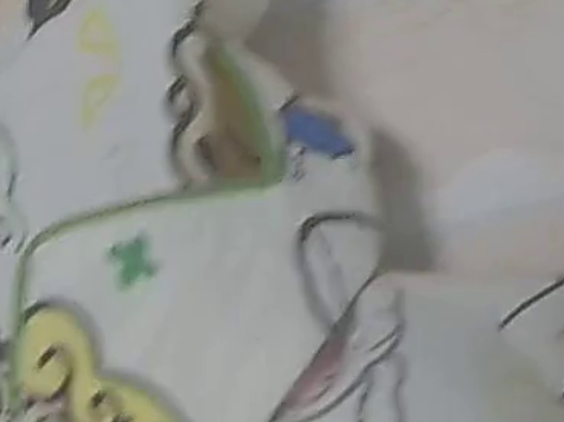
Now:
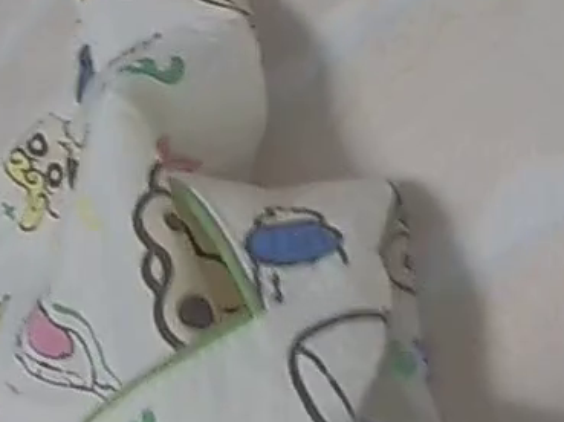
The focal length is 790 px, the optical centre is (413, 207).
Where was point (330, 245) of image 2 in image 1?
[347, 148]
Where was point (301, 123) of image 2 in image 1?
[290, 39]
